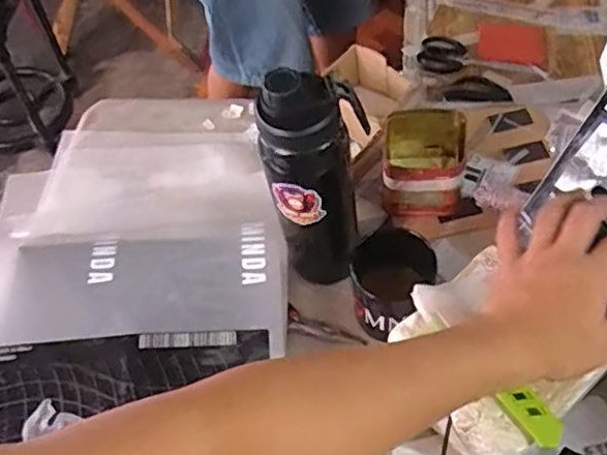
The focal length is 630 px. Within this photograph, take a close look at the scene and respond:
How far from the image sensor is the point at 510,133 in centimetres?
77.6

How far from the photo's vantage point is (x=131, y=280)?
0.631m

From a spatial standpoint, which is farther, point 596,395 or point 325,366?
point 596,395

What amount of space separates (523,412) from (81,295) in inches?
16.35

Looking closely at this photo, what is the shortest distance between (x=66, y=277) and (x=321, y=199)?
10.59 inches

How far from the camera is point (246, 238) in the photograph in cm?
64.9

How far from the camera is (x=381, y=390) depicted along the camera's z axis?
1.267 feet

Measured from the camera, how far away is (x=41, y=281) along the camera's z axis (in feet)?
2.071

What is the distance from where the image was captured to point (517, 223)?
49.5 cm

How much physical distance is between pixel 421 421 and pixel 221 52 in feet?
3.625

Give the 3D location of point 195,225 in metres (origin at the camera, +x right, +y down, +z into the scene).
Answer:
(-0.123, -0.002, 0.733)

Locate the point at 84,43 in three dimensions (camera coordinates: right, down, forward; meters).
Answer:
(-0.754, -0.632, 2.217)

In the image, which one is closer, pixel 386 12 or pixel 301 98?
pixel 301 98

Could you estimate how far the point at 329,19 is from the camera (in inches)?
57.04

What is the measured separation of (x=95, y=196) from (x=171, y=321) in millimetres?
247

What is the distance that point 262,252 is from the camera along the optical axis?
644 mm

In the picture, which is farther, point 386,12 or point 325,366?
point 386,12

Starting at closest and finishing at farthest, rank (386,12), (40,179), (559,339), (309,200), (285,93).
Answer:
1. (559,339)
2. (285,93)
3. (309,200)
4. (40,179)
5. (386,12)

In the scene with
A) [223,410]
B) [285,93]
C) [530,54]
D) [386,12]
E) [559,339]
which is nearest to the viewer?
[223,410]

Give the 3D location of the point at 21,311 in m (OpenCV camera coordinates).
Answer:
(-0.268, 0.080, 0.615)

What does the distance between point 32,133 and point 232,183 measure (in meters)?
1.236

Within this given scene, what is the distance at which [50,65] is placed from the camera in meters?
2.098

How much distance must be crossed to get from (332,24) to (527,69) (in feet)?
2.183
